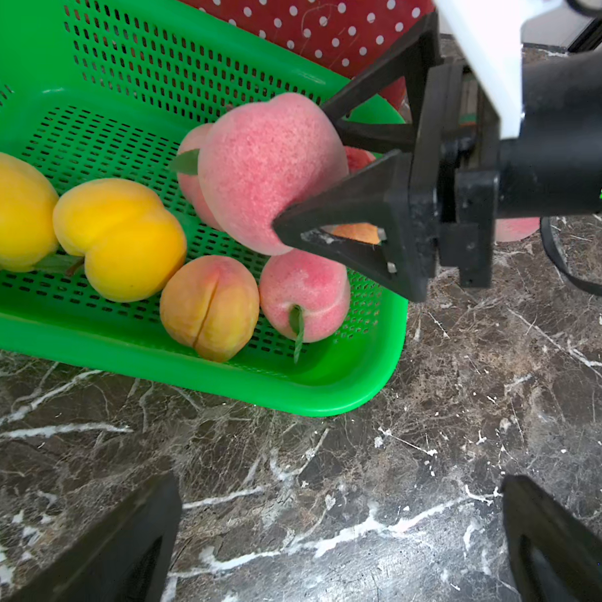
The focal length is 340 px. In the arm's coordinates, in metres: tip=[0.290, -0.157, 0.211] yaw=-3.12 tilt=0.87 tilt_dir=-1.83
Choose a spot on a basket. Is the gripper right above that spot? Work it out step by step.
Basket: pixel (121, 358)
Going straight down, the gripper lands at: (262, 453)
Error right in the picture ~ -0.089 m
Error up in the picture ~ 0.049 m
Picture right, in the arm's axes = (cos(yaw), sin(yaw)) = (cos(-3.12), sin(-3.12)) = (-1.000, -0.022)
Picture up, in the arm's axes = (-sin(yaw), cos(yaw)) = (0.022, -1.000)
Move = error right * picture right + error up * picture up = -0.089 * (-1.000, -0.022) + 0.049 * (0.022, -1.000) = (0.090, -0.047) m
New position = tip + move = (0.290, -0.157) + (0.090, -0.047) = (0.380, -0.204) m
Length of the move = sqrt(0.090**2 + (-0.047)**2) = 0.102 m
Lined up (within 0.02 m)? 0.102 >= 0.02, so no
